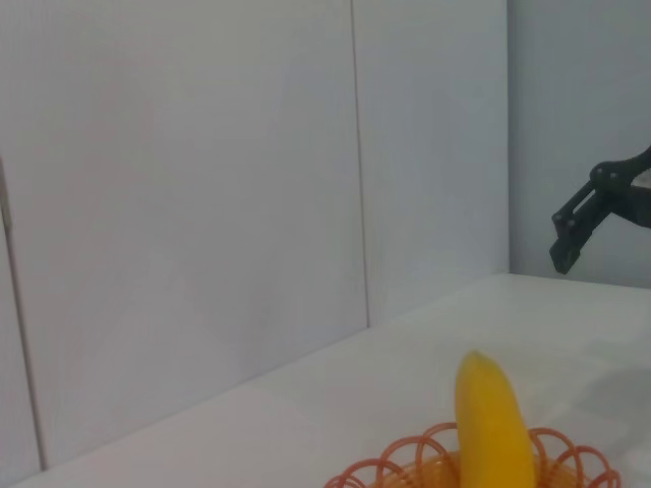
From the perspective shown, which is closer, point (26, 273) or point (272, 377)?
point (26, 273)

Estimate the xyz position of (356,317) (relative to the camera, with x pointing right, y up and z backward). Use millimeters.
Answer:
(44, -83, -724)

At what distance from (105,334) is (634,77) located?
73.2 centimetres

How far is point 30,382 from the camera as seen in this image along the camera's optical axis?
0.45 m

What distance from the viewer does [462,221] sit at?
87.8 centimetres

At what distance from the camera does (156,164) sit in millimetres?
506

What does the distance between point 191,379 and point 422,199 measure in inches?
15.39

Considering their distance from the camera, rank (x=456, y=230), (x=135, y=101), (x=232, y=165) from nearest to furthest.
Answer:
(x=135, y=101) → (x=232, y=165) → (x=456, y=230)

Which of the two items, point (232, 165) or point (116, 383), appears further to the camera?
point (232, 165)

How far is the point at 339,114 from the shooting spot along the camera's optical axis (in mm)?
664

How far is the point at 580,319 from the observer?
732mm

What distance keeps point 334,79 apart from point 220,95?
0.506 ft

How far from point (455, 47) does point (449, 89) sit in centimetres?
5.6

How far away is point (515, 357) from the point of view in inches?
24.72

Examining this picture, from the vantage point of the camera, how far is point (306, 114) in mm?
627

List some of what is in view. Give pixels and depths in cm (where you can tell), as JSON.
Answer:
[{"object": "pale wall", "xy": [204, 203], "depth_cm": 54.6}, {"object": "banana", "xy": [493, 428]}]

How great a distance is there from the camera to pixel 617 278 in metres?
0.89

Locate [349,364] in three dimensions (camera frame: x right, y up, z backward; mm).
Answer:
(32, -120, -634)
